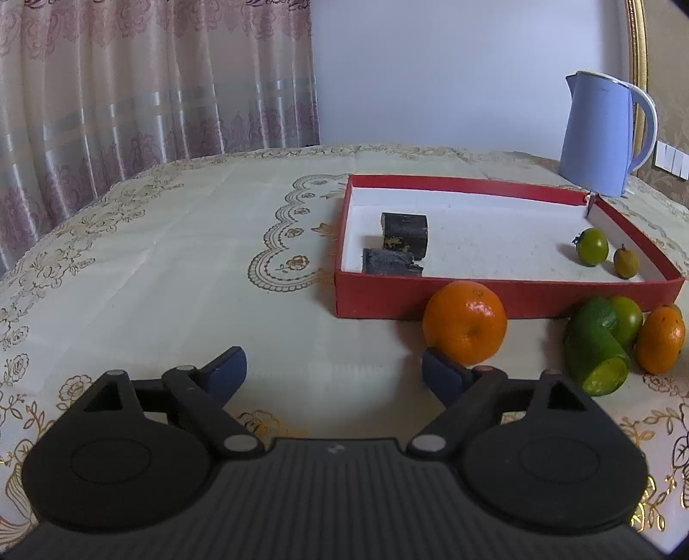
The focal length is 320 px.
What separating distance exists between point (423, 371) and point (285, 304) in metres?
0.107

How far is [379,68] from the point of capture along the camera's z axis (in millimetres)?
1033

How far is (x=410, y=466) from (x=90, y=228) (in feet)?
1.522

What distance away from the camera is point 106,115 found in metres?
0.583

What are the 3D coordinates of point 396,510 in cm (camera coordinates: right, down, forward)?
(1.0, 3.9, 4.2)

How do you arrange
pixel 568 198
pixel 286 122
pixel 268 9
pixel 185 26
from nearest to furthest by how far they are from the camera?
pixel 568 198 < pixel 185 26 < pixel 268 9 < pixel 286 122

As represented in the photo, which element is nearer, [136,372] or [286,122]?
[136,372]

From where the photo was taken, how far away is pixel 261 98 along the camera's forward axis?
1037mm

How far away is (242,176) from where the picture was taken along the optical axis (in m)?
0.463

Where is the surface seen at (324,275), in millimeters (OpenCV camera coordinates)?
(-9, 1, 235)

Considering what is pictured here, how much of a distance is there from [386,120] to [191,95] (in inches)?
28.40

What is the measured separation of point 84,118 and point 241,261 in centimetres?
63.4

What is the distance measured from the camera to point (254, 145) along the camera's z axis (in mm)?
1059

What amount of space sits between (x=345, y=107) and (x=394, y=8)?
46.6cm

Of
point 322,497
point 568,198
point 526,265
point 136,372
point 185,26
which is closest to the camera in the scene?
point 322,497

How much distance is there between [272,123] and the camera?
1.120m

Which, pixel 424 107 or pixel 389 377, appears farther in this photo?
pixel 424 107

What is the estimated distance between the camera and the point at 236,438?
0.061 metres

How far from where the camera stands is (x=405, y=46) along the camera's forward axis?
0.943m

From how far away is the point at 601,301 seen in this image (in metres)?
0.148

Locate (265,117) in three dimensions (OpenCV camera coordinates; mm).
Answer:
(-269, -584, 1081)

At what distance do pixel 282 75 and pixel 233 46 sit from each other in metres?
0.309

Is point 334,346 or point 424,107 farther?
point 424,107
